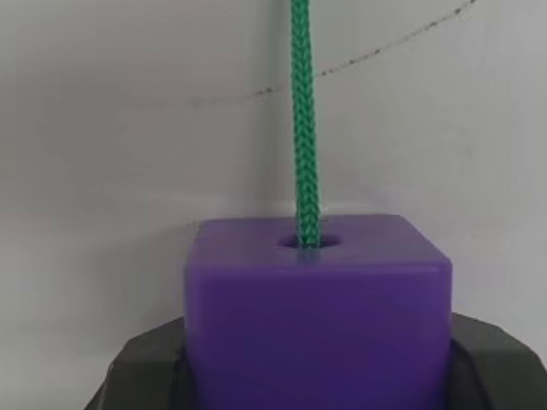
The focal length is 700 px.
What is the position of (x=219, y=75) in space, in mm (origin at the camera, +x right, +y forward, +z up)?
(-8, 97, 18)

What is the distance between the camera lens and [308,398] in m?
0.076

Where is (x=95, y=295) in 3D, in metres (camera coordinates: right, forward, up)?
(-0.027, 0.104, -0.014)

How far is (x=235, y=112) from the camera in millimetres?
98

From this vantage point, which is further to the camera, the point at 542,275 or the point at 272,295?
the point at 542,275

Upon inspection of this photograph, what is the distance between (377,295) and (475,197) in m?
0.034

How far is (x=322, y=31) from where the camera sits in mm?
97

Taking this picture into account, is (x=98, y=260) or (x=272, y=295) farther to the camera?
(x=98, y=260)

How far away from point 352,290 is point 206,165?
0.112 feet

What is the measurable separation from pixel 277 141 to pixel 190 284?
0.031 metres

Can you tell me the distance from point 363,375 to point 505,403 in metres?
0.015

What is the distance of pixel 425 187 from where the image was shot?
0.102 meters

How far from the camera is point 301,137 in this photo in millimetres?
98

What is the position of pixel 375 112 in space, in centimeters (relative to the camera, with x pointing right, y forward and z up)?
(1.4, 10.0, 1.3)

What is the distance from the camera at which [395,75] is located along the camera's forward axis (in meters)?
0.099

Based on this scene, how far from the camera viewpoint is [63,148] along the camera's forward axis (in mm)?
100

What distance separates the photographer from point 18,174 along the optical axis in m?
0.101

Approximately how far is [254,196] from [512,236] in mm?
38

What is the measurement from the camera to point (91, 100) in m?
0.099

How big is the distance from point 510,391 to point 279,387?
0.95 inches
